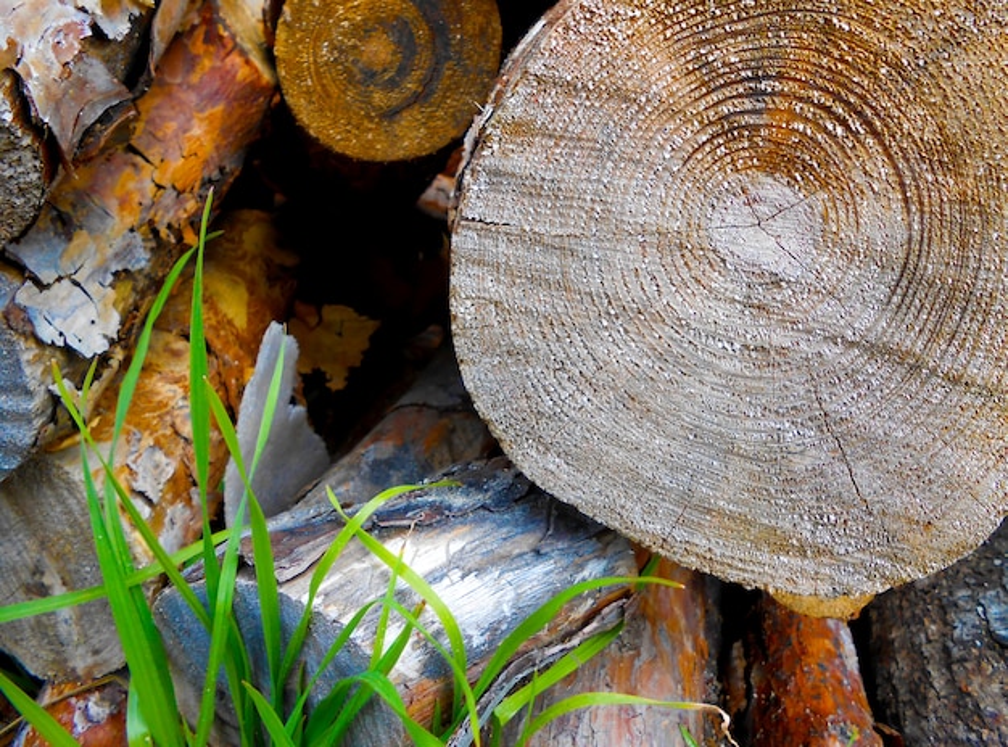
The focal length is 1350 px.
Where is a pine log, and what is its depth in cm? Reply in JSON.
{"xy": [408, 441], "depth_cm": 66.2}
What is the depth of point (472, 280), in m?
0.53
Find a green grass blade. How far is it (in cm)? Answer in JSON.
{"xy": [330, 562], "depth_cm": 51.5}
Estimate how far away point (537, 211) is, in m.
0.52
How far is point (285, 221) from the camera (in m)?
0.74
